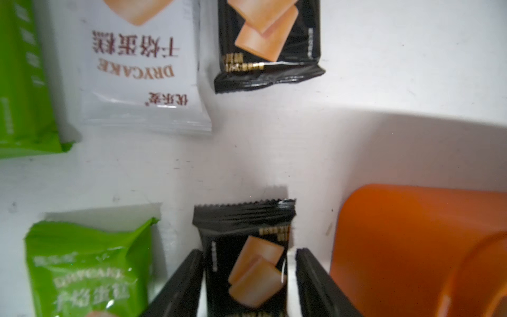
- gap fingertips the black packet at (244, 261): 1.1 centimeters
